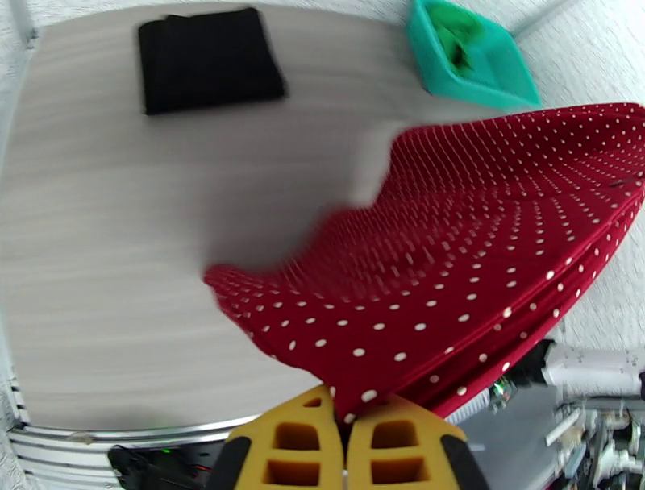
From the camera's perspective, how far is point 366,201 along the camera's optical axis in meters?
0.549

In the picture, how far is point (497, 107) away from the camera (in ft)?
2.375

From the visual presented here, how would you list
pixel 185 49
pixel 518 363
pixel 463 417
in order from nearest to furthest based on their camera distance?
pixel 185 49 → pixel 518 363 → pixel 463 417

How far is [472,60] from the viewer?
2.538 ft

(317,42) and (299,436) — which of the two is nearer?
(299,436)

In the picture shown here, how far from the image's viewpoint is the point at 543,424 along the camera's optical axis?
2.182ft

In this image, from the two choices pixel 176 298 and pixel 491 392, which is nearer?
pixel 176 298

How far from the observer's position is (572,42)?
1.825 ft

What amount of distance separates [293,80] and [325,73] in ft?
0.226

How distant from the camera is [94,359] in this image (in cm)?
33.4

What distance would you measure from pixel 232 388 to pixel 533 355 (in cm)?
48.5

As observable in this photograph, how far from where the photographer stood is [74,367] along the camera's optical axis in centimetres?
31.7

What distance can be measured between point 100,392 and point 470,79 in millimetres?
1004

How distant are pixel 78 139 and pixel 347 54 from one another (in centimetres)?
51.9

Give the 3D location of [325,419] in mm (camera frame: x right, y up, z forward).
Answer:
(-2, -41, 69)

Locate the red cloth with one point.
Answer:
(484, 266)

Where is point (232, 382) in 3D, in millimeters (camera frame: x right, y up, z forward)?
(-137, -194, 409)

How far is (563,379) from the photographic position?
42.0cm
